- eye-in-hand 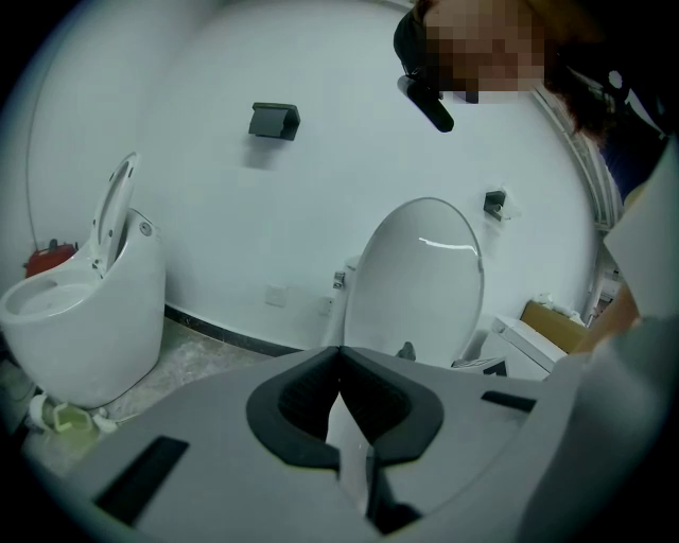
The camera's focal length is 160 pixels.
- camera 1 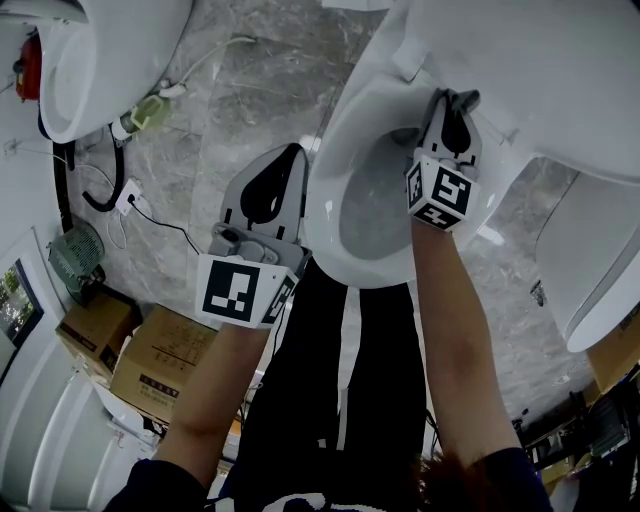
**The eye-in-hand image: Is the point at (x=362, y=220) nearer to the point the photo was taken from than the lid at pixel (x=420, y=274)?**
No.

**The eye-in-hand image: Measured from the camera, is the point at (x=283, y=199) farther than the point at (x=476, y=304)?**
Yes.

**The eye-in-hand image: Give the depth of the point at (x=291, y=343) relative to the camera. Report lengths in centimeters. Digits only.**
76.1

